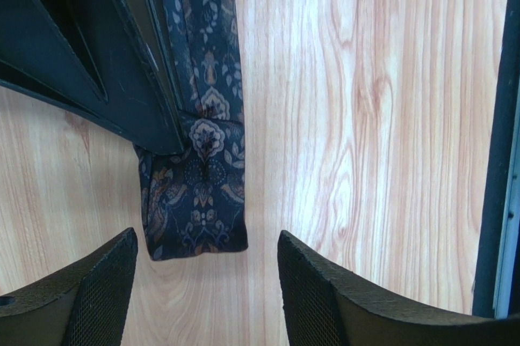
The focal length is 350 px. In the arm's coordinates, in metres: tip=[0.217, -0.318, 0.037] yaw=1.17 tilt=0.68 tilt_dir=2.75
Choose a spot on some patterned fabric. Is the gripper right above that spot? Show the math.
Patterned fabric: pixel (193, 181)
Spot straight below the gripper: (206, 234)
Gap right in the image ≈ -0.006 m
Gap up in the image ≈ 0.025 m
Image right, in the arm's axes = (cos(yaw), sin(yaw)) = (cos(1.17), sin(1.17)) = (0.390, 0.921)
Image up, in the arm's axes = (-sin(yaw), cos(yaw)) = (-0.921, 0.390)
Move = gap right × image right + gap up × image up = -0.006 × (0.390, 0.921) + 0.025 × (-0.921, 0.390) = (-0.025, 0.004) m
Target = tip + move = (0.217, -0.318) + (-0.025, 0.004) = (0.192, -0.314) m
Distance to move = √((-0.025)² + 0.004²) = 0.025 m
Lined up (within 0.02 m)? 0.025 ≥ 0.02, so no
